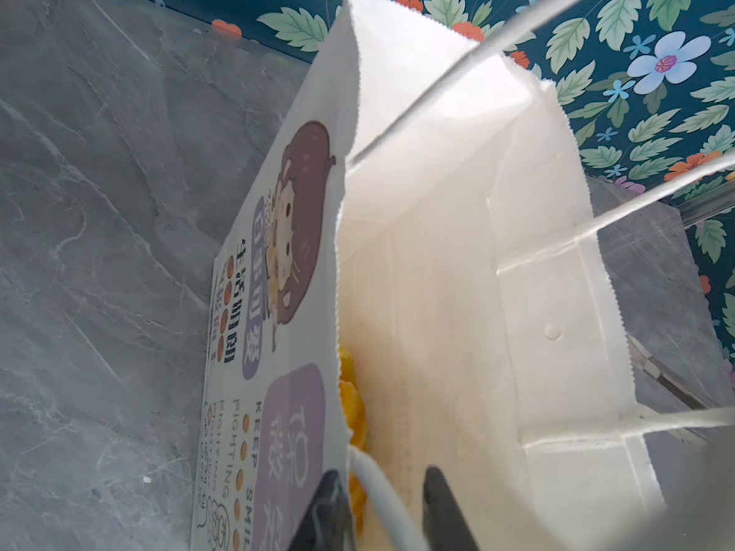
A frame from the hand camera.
Q1. lateral/vertical alignment correction for the paper bag @ (307, 246)
A1. left 2.5 cm / up 2.6 cm

Q2. fingertips to the paper bag @ (307, 246), forward component along the gripper's pointing direction only?
A2. around 6.8 cm

